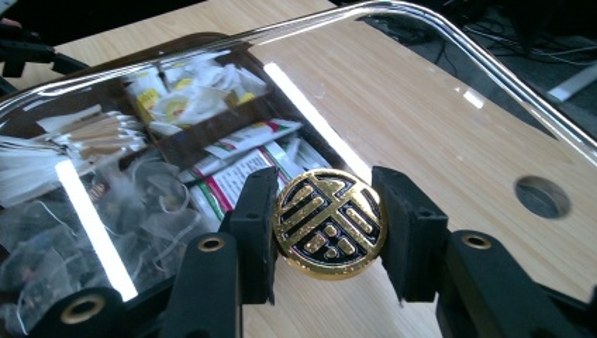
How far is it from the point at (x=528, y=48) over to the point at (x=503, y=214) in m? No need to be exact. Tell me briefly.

About 1.70 m apart.

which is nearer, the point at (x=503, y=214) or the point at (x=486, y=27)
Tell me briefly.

The point at (x=503, y=214).

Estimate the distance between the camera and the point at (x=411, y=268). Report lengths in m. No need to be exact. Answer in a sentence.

It's about 0.07 m away.

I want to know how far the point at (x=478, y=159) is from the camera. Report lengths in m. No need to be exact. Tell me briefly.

0.32 m from the camera.

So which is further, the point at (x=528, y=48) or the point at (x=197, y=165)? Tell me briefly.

The point at (x=528, y=48), by depth.

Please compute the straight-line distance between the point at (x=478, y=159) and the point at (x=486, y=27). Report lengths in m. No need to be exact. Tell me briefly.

Close to 1.75 m.

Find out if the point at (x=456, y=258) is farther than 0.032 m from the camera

yes

